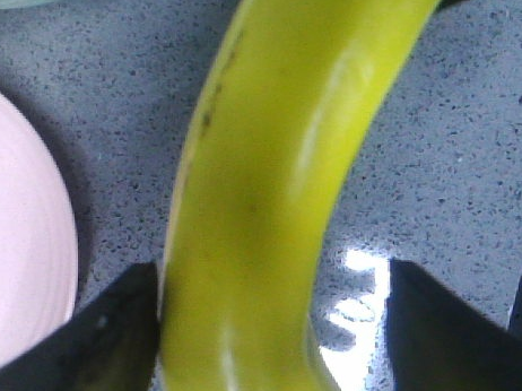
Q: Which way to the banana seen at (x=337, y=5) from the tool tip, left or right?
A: right
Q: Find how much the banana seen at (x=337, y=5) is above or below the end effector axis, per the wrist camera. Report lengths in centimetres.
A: up by 6.5 centimeters
